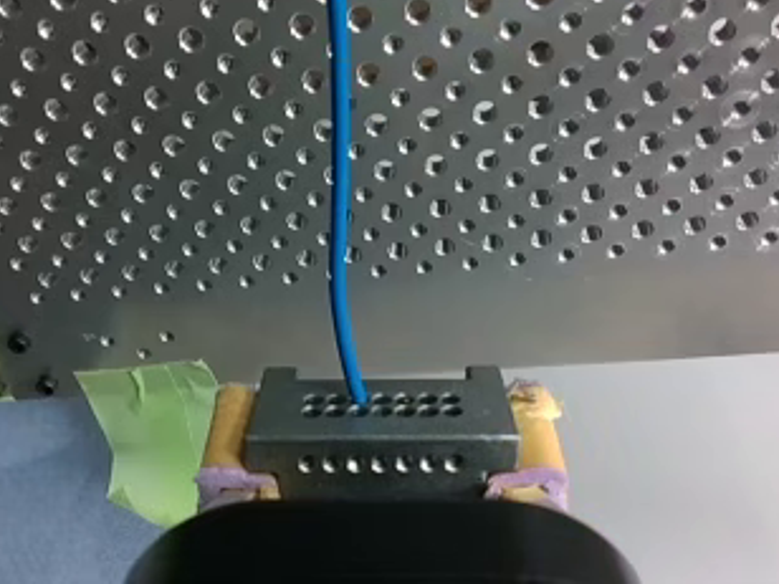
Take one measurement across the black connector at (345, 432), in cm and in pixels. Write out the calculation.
Physical size ≈ 3.7 cm
Opposite edges: (246, 432), (517, 432)
Size in pixels = 517 - 246 = 271 px
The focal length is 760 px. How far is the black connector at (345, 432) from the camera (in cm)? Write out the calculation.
Distance from the camera = focal length · physical size / size in pixels = 760 · 3.7 / 271 = 10.4 cm
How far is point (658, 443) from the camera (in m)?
0.412
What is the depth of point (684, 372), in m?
0.370
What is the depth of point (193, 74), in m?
0.276
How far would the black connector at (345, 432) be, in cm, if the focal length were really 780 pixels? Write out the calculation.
Distance from the camera = focal length · physical size / size in pixels = 780 · 3.7 / 271 = 10.6 cm
